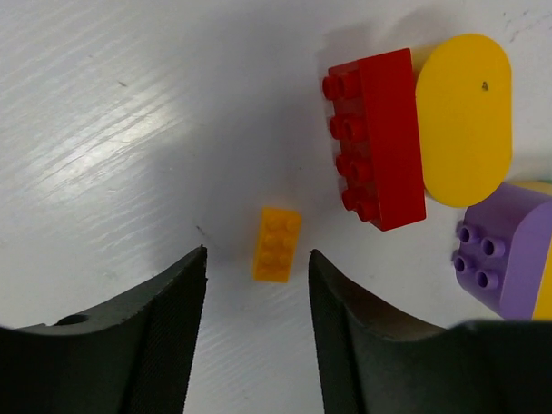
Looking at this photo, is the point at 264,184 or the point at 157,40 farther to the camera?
the point at 264,184

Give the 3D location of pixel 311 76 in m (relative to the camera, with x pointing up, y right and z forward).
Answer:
(0.053, 0.015, 0.146)

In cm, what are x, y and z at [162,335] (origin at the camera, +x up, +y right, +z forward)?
(-3.3, -2.9, 8.9)

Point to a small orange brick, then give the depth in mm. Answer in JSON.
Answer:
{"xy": [277, 244], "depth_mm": 158}

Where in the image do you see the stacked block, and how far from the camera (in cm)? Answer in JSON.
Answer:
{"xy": [503, 261], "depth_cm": 15.7}

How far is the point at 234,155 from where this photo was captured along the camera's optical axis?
150mm

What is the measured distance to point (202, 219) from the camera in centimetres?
15.5

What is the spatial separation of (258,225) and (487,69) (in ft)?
0.35

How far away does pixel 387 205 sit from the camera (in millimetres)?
136

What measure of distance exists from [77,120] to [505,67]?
0.16m

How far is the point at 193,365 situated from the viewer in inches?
6.89

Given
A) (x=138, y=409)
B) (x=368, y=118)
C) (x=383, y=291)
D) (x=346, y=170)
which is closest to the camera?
(x=138, y=409)

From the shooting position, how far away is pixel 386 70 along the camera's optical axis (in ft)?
0.40

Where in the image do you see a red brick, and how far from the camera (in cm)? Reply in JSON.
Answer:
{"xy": [373, 138], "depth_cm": 12.7}

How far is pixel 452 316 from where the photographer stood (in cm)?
19.6

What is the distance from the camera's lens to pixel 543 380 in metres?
0.03

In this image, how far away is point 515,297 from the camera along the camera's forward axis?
16.0cm

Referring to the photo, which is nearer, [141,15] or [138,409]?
[138,409]

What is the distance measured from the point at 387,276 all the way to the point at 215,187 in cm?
9.8

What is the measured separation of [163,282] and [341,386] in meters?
0.06
